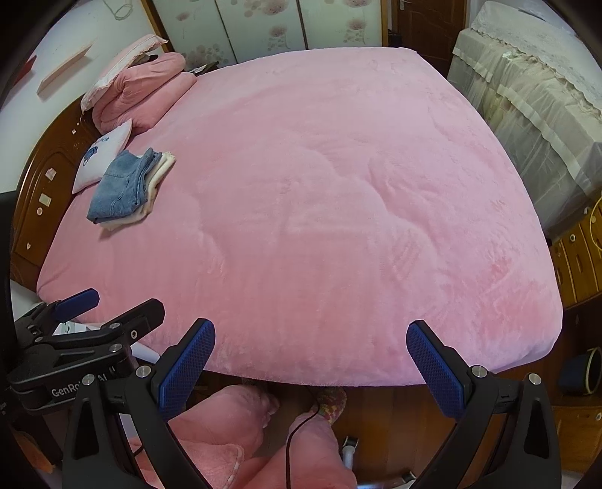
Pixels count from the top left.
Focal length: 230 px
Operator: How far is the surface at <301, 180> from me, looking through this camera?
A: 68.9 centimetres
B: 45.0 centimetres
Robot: A: 68.9 centimetres
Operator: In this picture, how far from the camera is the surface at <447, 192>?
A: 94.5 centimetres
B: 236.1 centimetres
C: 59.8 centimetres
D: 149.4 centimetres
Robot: C: 59.8 centimetres
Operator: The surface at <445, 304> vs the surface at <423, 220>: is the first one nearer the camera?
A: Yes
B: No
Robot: A: Yes
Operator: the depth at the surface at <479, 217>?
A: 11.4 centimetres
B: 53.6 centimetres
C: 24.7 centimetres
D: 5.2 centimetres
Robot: B: 53.6 centimetres
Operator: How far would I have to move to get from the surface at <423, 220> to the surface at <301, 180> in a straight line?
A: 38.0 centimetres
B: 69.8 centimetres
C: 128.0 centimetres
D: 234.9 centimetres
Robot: A: 38.0 centimetres
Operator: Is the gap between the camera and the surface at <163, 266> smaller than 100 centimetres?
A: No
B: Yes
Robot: B: Yes
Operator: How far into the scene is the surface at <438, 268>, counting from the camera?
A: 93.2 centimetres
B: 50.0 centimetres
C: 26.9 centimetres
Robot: B: 50.0 centimetres
